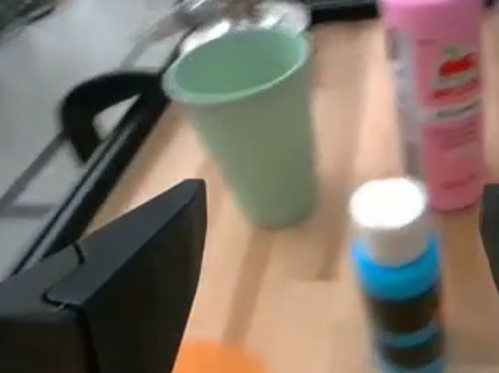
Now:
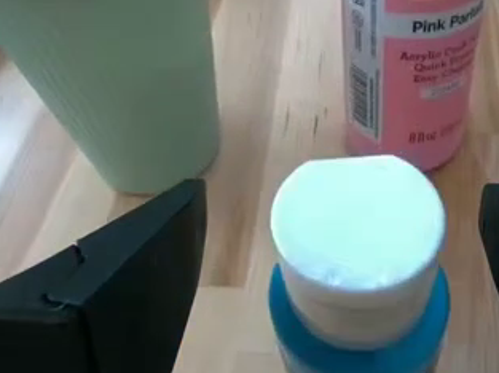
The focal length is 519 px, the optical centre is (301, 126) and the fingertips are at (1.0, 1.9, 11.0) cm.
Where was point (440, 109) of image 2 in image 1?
[460, 166]
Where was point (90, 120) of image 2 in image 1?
[243, 179]
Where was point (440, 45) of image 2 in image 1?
[455, 126]
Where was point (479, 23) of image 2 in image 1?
[479, 111]
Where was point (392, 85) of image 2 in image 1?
[428, 151]
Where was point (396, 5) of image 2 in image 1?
[425, 103]
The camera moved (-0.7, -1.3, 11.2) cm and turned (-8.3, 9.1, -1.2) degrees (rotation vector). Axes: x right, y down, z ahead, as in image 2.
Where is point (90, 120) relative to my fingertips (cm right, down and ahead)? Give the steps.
In image 1: (243, 179)
Lens distortion: small
Without the rotation = (243, 179) rotated by (8.3, -9.1, 1.2) degrees = (157, 102)
Parallax in x = 157 − 90 = 67 px
Pixels from centre = 157 − 301 = -144 px
Depth = (focal length × move right − pixels from centre × move ahead) ÷ parallax = (519 × (-0.7) − (-144) × 11.2) ÷ 67 = (-363.3 − (-1612.8)) ÷ 67 = 1249.5 ÷ 67 = 18.6 cm
Right of the camera = (x − centre x) × depth ÷ focal length = (90 − 301) × 18.6 ÷ 519 = -7.6 cm
Down from the camera = (y − centre y) × depth ÷ focal length = (120 − 126) × 18.6 ÷ 519 = -0.2 cm
Offset = (right, down, depth) − fingertips = (-7.6, -0.2, 18.6) − (1.0, 1.9, 11.0) = (-8.6, -2.1, 7.6) cm
Between the fingers? no
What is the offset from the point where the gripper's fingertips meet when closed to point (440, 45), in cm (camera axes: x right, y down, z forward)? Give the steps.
In image 1: (455, 126)
Lens distortion: small
Without the rotation = (455, 126) rotated by (8.3, -9.1, 1.2) degrees = (370, 54)
Parallax in x = 370 − 440 = -70 px
Pixels from centre = 370 − 301 = 69 px
Depth = (focal length × move right − pixels from centre × move ahead) ÷ parallax = (519 × (-0.7) − 69 × 11.2) ÷ (-70) = (-363.3 − 772.8) ÷ (-70) = -1136.1 ÷ (-70) = 16.2 cm
Right of the camera = (x − centre x) × depth ÷ focal length = (440 − 301) × 16.2 ÷ 519 = 4.3 cm
Down from the camera = (y − centre y) × depth ÷ focal length = (45 − 126) × 16.2 ÷ 519 = -2.5 cm
Offset = (right, down, depth) − fingertips = (4.3, -2.5, 16.2) − (1.0, 1.9, 11.0) = (3.3, -4.4, 5.2) cm
Between the fingers? no
